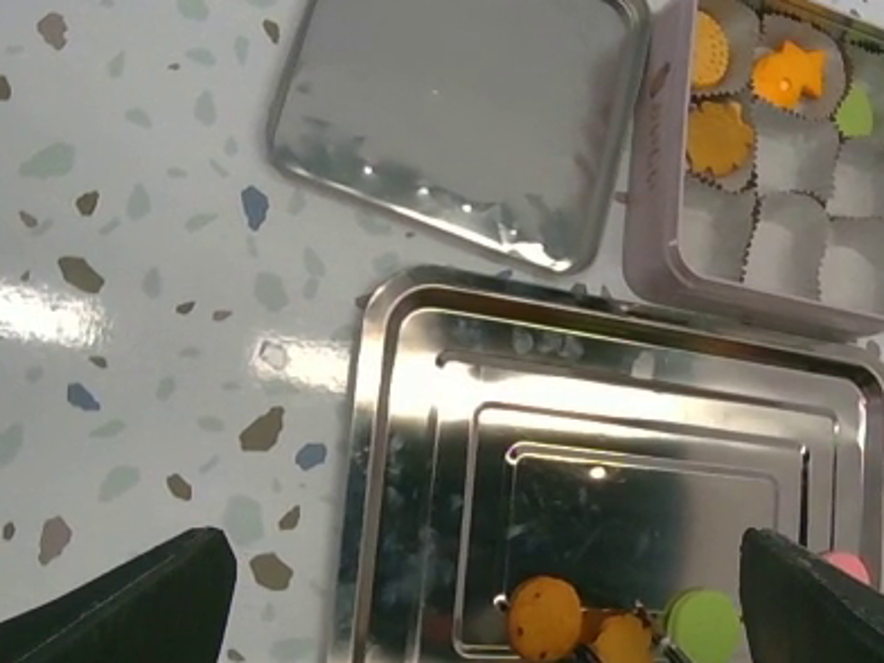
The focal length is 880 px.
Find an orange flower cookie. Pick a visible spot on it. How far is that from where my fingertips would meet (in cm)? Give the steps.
Where the fingertips would meet: pixel (482, 545), depth ≈ 14.8 cm
Orange flower cookie: pixel (720, 134), depth ≈ 50.4 cm
Forward = object depth - fingertip depth = 50.4 - 14.8 = 35.6 cm
Right of the fingertips ≈ 11.7 cm
Down from the fingertips ≈ -17.7 cm
Distance = √(forward² + right² + down²) = √(35.6² + 11.7² + (-17.7)²) = 41.4 cm
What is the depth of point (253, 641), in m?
0.407
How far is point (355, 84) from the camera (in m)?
0.450
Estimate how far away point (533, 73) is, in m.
0.492
